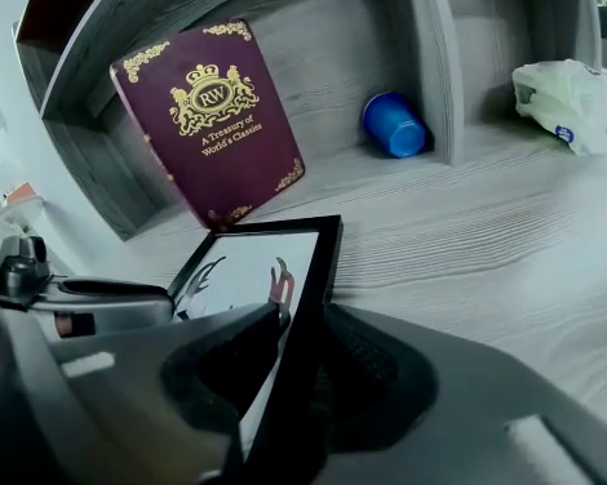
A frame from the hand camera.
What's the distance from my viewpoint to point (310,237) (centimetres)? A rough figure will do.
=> 16 centimetres
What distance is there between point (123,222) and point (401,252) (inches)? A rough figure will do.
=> 21 inches
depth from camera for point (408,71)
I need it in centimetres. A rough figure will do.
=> 18 centimetres
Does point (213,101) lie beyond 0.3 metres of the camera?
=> No
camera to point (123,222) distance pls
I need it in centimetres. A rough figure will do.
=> 36 centimetres
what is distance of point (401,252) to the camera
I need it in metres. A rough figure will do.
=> 0.13 metres
